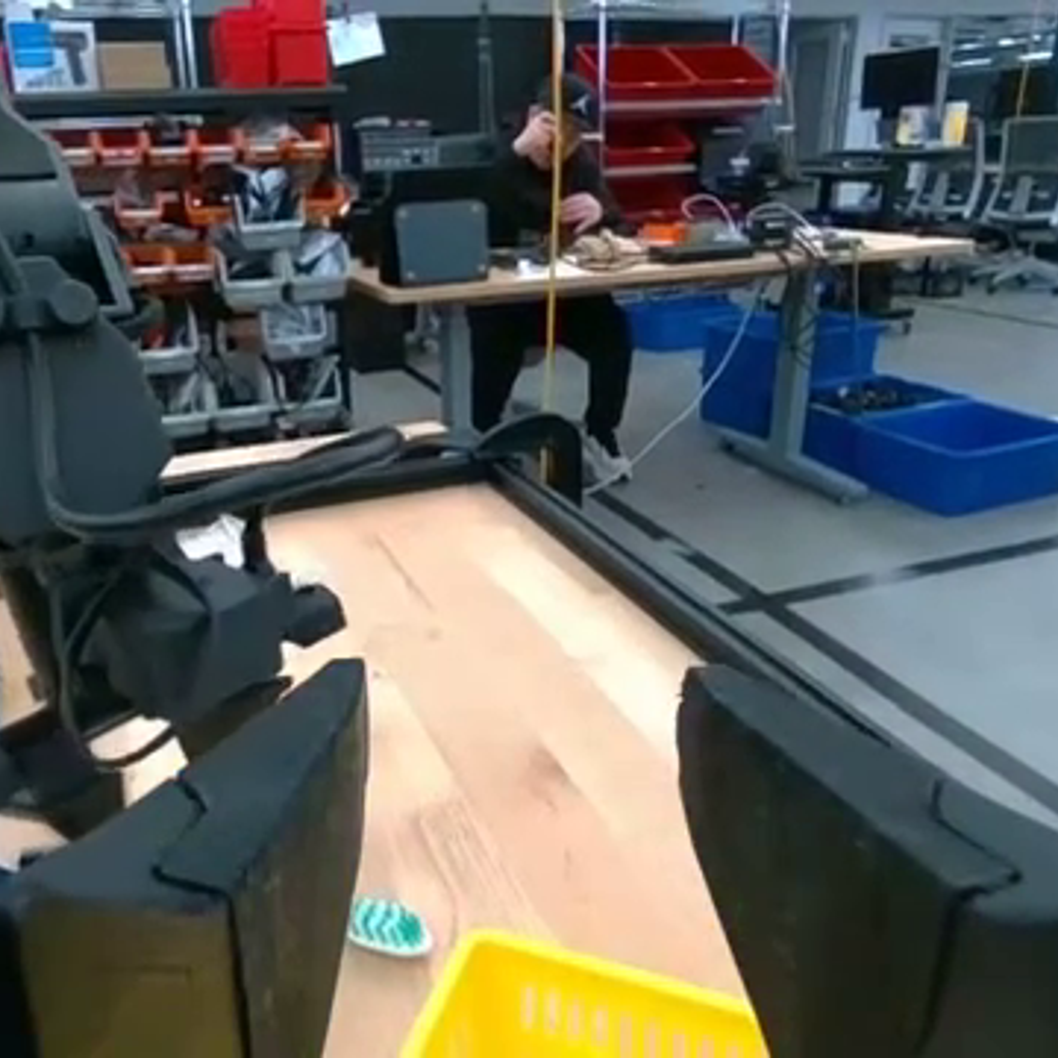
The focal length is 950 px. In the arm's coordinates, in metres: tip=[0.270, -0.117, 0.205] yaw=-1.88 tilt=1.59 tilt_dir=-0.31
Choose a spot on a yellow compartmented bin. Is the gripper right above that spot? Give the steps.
Yellow compartmented bin: at (533, 1000)
Where the gripper would land: below the image
Gap right in the image ≈ 0.016 m
Gap up in the image ≈ 0.115 m
Image right, in the arm's axes = (cos(yaw), sin(yaw)) = (cos(-1.88), sin(-1.88)) = (-0.304, -0.953)
Image up, in the arm's axes = (-sin(yaw), cos(yaw)) = (0.953, -0.304)
Move = gap right * image right + gap up * image up = 0.016 * (-0.304, -0.953) + 0.115 * (0.953, -0.304) = (0.105, -0.050) m
Target = tip + move = (0.270, -0.117) + (0.105, -0.050) = (0.375, -0.167) m
Distance to move = sqrt(0.105^2 + (-0.050)^2) = 0.116 m
Lined up (within 0.02 m)? 0.116 >= 0.02, so no
